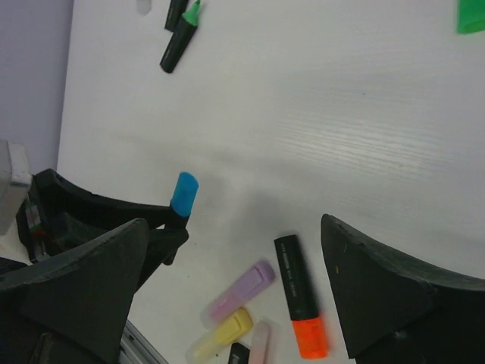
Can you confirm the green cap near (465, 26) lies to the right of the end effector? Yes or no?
yes
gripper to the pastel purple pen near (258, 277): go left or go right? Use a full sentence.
For alignment with the pastel purple pen near (258, 277), the direction of travel is right.
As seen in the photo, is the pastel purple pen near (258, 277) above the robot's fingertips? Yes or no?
No.
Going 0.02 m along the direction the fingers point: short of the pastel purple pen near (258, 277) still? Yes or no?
yes
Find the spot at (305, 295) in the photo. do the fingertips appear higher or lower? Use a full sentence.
In the photo, the fingertips appear higher than the spot at (305, 295).
